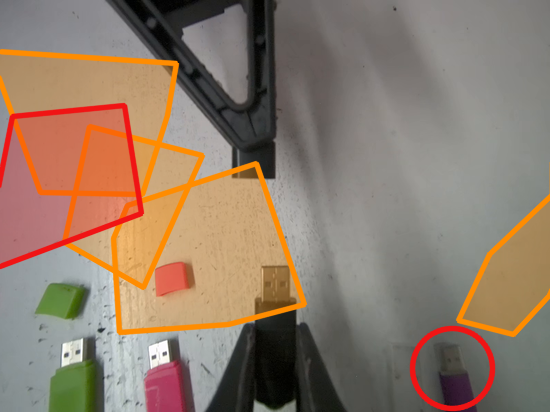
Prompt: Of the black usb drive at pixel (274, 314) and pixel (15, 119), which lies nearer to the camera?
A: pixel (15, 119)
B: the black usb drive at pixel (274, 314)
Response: B

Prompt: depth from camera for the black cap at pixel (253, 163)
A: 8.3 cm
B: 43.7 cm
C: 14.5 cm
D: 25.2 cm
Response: A

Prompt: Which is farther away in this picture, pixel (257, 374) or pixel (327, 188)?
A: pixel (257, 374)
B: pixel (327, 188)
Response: B

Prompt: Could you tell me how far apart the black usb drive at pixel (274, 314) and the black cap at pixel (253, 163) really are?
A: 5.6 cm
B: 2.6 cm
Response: A

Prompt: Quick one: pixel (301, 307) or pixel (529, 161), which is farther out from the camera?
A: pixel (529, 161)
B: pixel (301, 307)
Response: A

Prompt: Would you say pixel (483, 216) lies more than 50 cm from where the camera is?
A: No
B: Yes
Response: A

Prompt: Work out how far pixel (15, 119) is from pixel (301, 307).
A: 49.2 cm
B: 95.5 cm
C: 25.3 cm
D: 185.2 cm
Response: C

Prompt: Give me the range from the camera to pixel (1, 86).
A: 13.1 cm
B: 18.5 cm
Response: B

